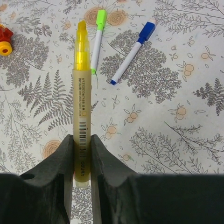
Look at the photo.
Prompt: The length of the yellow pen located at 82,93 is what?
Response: approximately 0.103 m

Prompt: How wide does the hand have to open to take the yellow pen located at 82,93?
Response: approximately 0.010 m

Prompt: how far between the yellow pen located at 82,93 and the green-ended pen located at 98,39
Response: approximately 0.234 m

